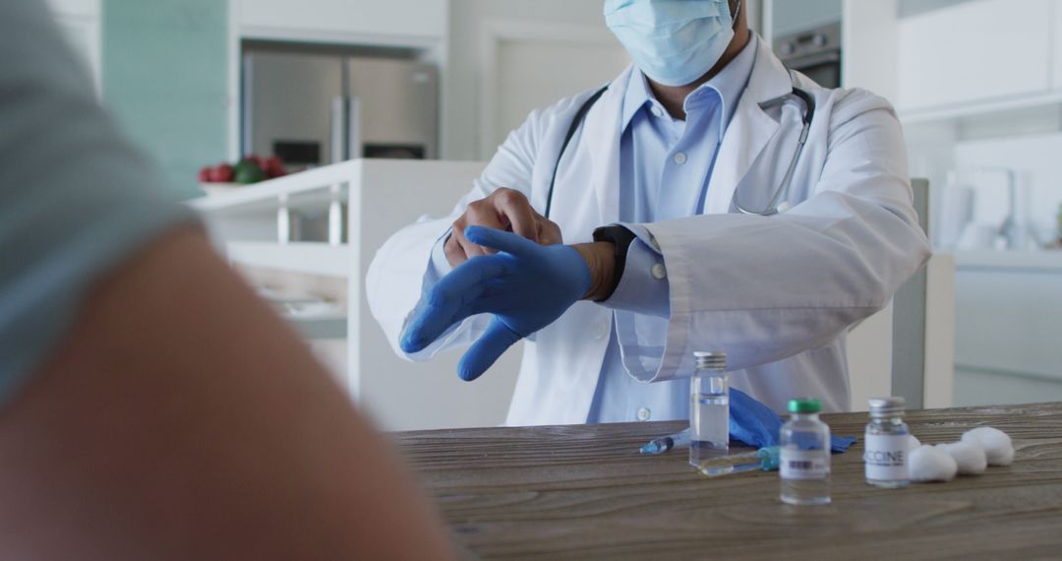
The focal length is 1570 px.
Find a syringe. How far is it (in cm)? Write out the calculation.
Position in the image: (741, 463)
Endpoints: (698, 468), (780, 456)
Size in the image = √((780 - 698)² + (468 - 456)²) = 83 px
True size ≈ 6.5 cm
Distance from the camera = focal length · true size / size in the image = 1570 · 6.5 / 83 = 123.0 cm
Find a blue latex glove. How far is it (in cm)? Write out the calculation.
Position in the image: (501, 294)
Endpoints: (401, 345), (582, 256)
Size in the image = √((582 - 401)² + (345 - 256)²) = 202 px
True size ≈ 17.8 cm
Distance from the camera = focal length · true size / size in the image = 1570 · 17.8 / 202 = 138.3 cm
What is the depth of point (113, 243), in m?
0.648
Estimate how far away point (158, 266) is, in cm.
65.5
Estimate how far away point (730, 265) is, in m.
1.450
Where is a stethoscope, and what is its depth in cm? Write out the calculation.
Position in the image: (737, 203)
Endpoints: (560, 150), (800, 152)
Size in the image = √((800 - 560)² + (152 - 150)²) = 240 px
True size ≈ 26.6 cm
Distance from the camera = focal length · true size / size in the image = 1570 · 26.6 / 240 = 174.0 cm
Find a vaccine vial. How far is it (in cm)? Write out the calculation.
Position in the image: (709, 412)
Endpoints: (708, 474), (709, 352)
Size in the image = √((709 - 708)² + (474 - 352)²) = 122 px
True size ≈ 10.0 cm
Distance from the camera = focal length · true size / size in the image = 1570 · 10.0 / 122 = 128.7 cm
